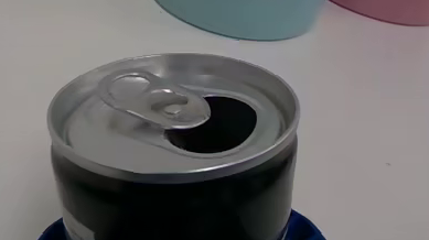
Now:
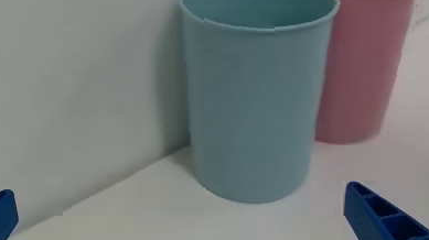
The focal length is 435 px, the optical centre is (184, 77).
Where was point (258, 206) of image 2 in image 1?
[226, 33]
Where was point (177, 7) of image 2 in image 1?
out of view
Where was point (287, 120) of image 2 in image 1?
out of view
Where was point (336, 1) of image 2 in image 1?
out of view
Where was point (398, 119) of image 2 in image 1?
out of view
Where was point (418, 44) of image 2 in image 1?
out of view
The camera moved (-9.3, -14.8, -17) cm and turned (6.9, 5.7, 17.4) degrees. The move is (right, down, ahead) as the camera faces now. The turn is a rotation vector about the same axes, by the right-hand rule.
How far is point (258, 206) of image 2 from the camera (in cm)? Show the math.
Same point in image 1: (226, 33)
Lens distortion: small
With the camera's turn undone = (226, 33) rotated by (-6.9, -5.7, -17.4) degrees = (176, 81)
Shift in y = 81 - 206 = -125 px
Pixels from centre = 81 - 77 = 4 px
Depth = (focal length * move down - pixels from centre * move ahead) / shift = (435 * (-14.8) - 4 * (-17)) / (-125) = (-6438 - (-68)) / (-125) = -6370 / (-125) = 51.0 cm
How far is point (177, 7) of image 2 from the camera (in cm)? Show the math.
Same point in image 1: out of view, so can't triangulate
Estimated depth ≈ 49.8 cm
